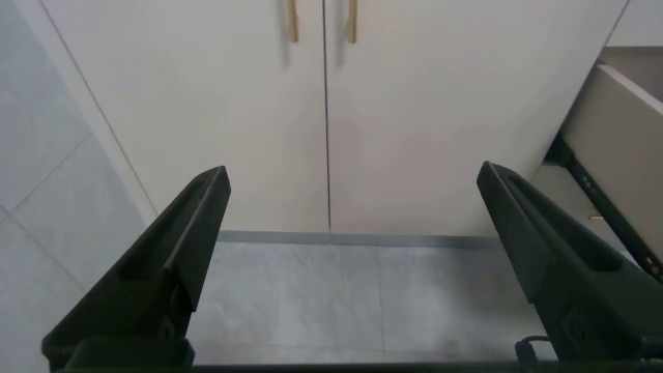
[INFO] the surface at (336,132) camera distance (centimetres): 60.8
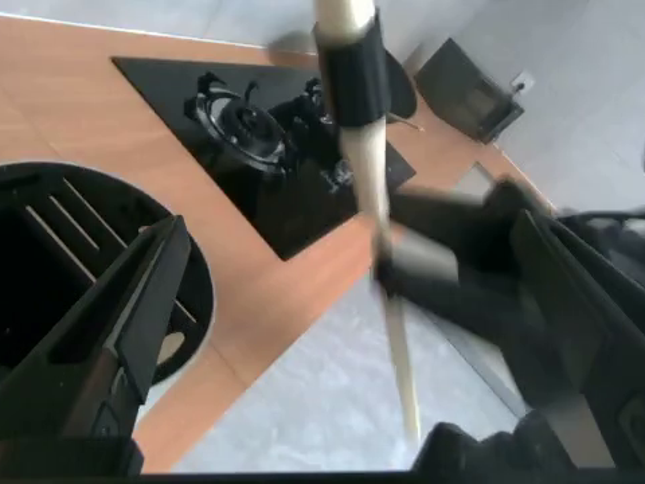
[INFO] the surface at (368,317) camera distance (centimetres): 194.8
